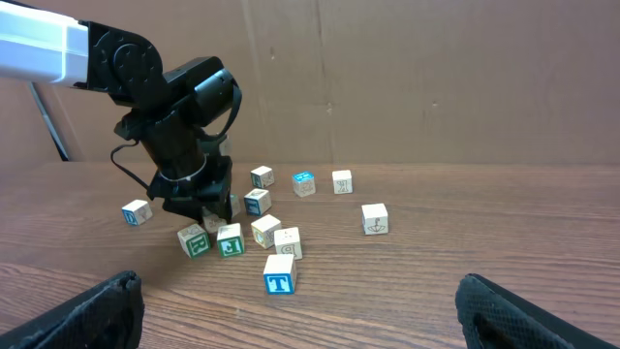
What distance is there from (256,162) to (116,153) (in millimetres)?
436

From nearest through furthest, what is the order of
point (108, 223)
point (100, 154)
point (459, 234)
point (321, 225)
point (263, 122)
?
point (459, 234) → point (321, 225) → point (108, 223) → point (263, 122) → point (100, 154)

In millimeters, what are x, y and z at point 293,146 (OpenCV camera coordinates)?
(-30, -56, 664)

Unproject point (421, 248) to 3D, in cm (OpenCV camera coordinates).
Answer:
(13.9, 9.1, 37.9)

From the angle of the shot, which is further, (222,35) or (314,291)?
(222,35)

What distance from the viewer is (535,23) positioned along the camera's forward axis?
44.9cm

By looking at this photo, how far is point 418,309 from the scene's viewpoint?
0.303m

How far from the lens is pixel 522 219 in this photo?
0.404 m

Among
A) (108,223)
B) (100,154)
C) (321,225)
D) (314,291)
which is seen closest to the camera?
(314,291)

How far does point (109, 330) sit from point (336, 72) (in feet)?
1.791

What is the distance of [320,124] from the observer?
0.622 m

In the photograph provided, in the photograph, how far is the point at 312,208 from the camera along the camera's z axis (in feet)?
1.619

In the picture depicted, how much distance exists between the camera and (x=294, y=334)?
0.966 feet

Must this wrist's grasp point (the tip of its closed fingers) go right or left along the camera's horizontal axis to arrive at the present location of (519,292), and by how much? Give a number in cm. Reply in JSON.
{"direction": "right", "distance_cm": 20.9}

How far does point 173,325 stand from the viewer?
32.0 cm

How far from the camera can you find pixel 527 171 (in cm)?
51.5

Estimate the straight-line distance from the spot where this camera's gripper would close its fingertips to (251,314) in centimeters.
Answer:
25.8

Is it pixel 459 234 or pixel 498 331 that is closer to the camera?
pixel 498 331

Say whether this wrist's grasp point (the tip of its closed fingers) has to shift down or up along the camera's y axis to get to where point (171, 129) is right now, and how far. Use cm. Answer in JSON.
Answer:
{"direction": "up", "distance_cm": 8.3}

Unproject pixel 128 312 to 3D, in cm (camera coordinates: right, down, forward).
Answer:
(-5.0, 3.9, 8.8)

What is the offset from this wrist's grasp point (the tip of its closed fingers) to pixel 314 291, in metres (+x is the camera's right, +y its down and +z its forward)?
(0.008, 0.093, 0.245)

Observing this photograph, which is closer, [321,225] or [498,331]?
[498,331]

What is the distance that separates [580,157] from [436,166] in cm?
21.9

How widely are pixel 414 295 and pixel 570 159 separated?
0.402 m

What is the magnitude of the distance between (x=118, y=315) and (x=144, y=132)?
28.7 centimetres

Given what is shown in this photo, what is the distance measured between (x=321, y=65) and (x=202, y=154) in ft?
0.957

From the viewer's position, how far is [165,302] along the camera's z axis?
34.9 centimetres
